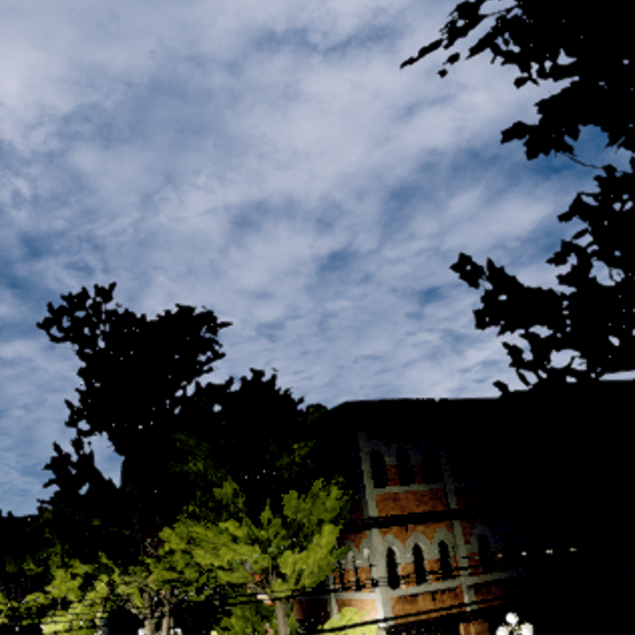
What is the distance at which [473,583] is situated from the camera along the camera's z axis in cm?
2070

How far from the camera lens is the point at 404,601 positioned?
766 inches

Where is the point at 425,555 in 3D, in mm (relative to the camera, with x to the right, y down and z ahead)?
(3252, 7192, 20380)

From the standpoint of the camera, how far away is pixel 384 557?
64.3 feet

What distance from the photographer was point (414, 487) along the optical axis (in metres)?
20.8

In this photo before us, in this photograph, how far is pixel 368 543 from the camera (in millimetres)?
19666

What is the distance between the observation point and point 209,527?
16.0 meters

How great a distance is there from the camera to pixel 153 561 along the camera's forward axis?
78.5 feet

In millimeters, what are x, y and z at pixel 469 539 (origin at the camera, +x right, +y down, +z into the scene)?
(4786, 6976, 21191)

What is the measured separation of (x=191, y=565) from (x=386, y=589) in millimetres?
5619

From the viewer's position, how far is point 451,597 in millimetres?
20183

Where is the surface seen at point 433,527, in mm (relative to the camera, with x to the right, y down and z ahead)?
(3573, 6475, 20746)

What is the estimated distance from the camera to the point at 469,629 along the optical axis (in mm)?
20098
